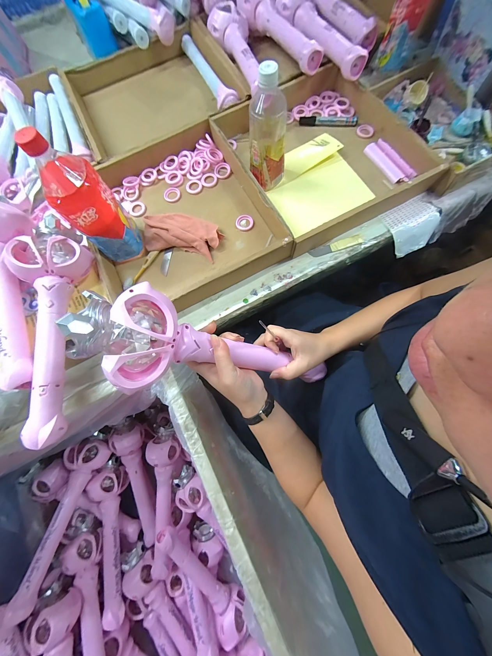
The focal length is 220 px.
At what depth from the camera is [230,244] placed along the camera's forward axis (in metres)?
0.469

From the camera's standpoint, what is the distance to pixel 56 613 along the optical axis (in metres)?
0.473

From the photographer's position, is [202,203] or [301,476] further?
[202,203]

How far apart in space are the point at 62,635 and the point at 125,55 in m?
1.354

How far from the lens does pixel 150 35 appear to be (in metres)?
0.570

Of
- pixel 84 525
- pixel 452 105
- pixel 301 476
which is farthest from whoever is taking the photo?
pixel 84 525

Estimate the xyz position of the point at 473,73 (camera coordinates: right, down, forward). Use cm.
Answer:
(48.8, -54.6, 47.2)

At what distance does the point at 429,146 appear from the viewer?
0.469 m

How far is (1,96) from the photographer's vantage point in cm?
52.1

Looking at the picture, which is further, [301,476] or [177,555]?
[177,555]

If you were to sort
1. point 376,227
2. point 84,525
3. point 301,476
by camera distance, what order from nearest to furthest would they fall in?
point 301,476 < point 376,227 < point 84,525

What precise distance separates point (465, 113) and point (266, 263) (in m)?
0.569

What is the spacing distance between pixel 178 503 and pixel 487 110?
1.182m

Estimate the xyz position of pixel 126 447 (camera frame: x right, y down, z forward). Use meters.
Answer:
(-0.319, 0.318, 0.586)

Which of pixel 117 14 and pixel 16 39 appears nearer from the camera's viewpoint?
pixel 117 14

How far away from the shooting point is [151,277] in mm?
456

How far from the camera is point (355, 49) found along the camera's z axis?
0.456m

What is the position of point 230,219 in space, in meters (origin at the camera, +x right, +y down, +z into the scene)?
(-0.035, -0.239, 0.484)

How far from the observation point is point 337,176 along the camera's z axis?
50.2cm

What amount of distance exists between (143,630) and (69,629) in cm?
20.2

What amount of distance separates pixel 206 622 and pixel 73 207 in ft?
3.053

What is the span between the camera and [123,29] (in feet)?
1.867

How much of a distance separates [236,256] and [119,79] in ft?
2.023
